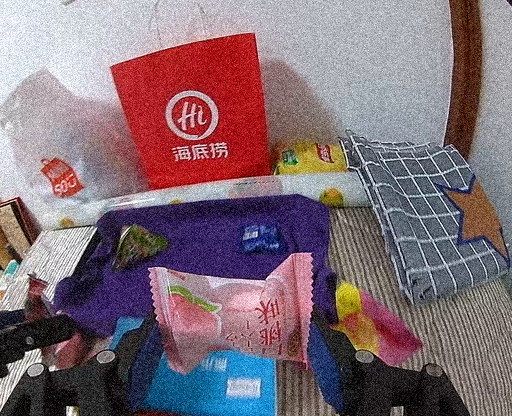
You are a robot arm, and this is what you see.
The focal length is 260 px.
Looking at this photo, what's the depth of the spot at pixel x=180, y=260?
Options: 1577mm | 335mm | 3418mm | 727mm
335mm
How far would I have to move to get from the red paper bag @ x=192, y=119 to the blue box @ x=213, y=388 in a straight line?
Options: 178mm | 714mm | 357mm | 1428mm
357mm
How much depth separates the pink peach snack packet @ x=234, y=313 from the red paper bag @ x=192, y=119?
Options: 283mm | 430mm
283mm
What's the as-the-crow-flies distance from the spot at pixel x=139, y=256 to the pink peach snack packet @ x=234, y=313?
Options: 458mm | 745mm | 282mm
282mm
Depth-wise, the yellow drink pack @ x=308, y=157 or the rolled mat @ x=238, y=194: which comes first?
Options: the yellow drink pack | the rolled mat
the rolled mat
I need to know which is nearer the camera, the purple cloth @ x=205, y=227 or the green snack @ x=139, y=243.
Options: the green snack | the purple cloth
the green snack
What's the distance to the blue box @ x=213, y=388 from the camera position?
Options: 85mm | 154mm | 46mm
154mm
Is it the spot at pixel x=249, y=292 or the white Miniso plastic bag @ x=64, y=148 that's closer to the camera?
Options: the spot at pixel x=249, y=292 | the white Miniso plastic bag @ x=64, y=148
the spot at pixel x=249, y=292
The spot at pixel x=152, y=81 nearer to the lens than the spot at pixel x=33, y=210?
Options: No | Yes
Yes
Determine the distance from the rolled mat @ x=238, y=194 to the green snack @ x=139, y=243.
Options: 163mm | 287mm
163mm
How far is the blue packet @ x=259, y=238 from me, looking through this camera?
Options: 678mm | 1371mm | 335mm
335mm
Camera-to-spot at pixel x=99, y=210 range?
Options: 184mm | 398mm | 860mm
398mm
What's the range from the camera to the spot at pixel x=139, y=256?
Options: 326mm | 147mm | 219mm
326mm
